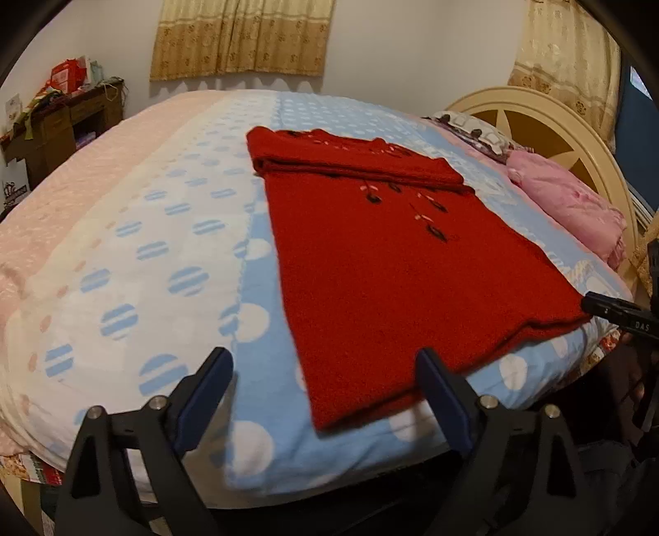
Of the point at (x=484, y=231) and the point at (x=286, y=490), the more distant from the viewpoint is the point at (x=484, y=231).
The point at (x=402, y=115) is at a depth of 1.039 m.
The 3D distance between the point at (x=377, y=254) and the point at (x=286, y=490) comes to 0.172 m.
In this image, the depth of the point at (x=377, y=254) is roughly 0.194 m.
